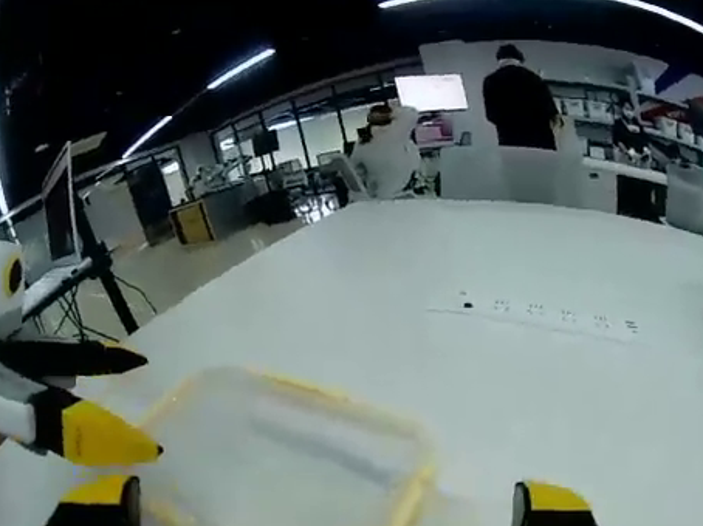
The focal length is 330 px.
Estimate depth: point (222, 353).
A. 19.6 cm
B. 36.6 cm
B

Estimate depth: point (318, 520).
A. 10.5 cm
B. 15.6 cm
B

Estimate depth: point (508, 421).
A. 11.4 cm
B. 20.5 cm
B

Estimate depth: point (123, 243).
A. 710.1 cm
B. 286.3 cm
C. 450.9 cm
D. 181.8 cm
C

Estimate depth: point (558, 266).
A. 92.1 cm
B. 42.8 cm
B

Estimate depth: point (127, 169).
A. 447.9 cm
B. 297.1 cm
A

